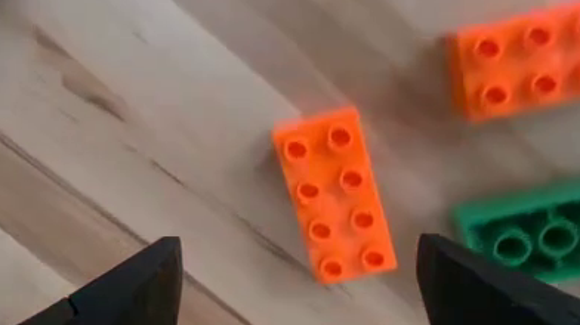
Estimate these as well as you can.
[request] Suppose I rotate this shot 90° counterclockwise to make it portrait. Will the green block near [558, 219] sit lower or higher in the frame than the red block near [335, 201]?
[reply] higher
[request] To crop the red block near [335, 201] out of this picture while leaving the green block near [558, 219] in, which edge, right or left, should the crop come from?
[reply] left
